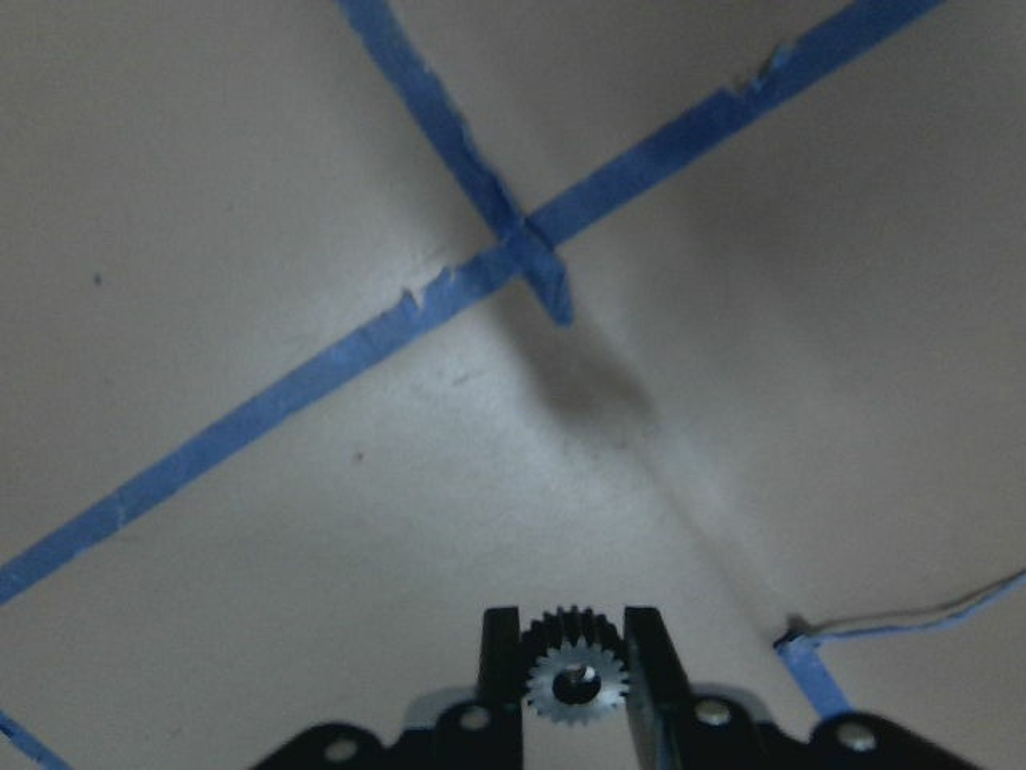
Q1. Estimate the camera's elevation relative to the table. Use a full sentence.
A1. The camera is 17.3 cm above the table.

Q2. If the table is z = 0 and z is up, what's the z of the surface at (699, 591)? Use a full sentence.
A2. Measured up from the table, the surface at (699, 591) is at 0.0 cm.

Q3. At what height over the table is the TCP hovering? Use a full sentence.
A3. The fingertips are 5.1 cm off the table.

